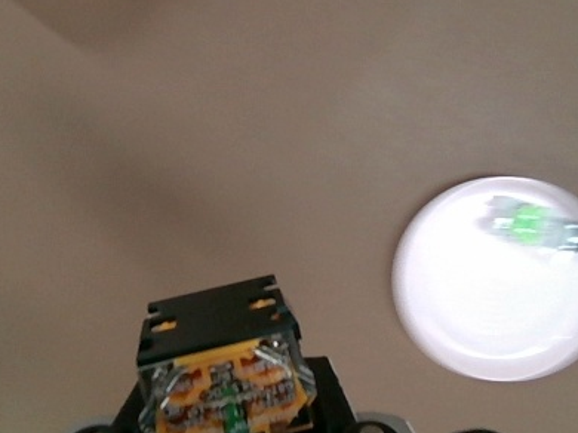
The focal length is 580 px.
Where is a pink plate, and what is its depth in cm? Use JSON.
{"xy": [497, 300], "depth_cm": 52.4}
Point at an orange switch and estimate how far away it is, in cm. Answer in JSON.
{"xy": [226, 386], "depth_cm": 12.1}
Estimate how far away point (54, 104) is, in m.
0.550
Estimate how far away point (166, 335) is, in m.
0.131
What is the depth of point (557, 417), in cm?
52.8
